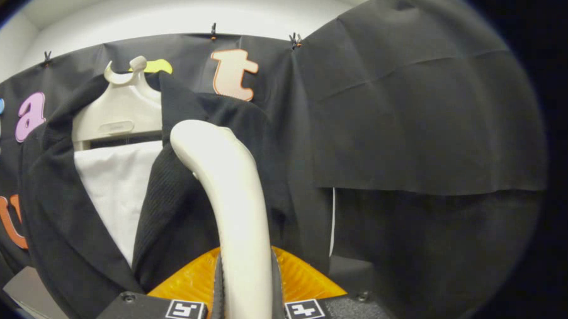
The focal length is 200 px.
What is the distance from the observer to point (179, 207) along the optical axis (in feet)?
0.562

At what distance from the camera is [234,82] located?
71.7 centimetres

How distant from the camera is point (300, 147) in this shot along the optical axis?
80.7 cm

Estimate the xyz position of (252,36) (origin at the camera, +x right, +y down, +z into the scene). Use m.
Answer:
(-0.111, -0.647, 0.756)

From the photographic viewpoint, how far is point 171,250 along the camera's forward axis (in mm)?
163

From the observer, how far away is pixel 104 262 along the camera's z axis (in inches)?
4.55

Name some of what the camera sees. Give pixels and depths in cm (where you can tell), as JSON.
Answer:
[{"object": "garment steamer", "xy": [232, 215], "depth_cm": 10.7}, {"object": "white shirt", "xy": [118, 184], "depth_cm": 15.5}, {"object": "cream hanger", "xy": [118, 111]}, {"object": "dark jacket", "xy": [181, 202], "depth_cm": 17.3}]

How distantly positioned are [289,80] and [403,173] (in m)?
0.652

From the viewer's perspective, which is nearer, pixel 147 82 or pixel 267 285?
pixel 267 285

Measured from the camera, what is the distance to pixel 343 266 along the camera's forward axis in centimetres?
73.8

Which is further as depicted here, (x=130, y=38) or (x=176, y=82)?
(x=130, y=38)

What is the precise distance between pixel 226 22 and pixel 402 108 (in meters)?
0.802

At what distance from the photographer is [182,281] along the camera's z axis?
0.078 meters

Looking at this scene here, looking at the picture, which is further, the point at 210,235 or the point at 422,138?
the point at 422,138

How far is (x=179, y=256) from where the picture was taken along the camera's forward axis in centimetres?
16.6

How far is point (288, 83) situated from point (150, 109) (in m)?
0.748

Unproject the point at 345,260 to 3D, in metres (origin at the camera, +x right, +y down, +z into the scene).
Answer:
(0.284, 0.486, 0.739)

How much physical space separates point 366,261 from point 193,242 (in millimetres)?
737
